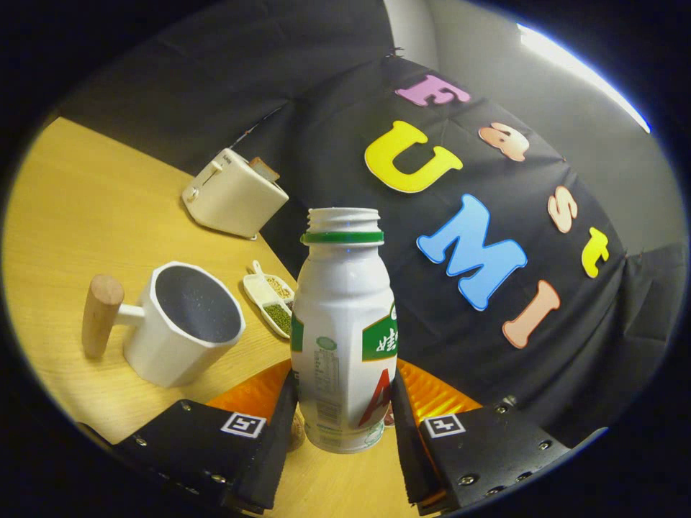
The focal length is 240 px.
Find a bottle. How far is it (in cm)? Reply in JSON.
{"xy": [344, 317], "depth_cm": 9.3}
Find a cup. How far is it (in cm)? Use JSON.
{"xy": [187, 315], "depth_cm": 16.6}
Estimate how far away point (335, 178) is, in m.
0.829
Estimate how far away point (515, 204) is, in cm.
68.1
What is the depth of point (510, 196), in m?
0.686
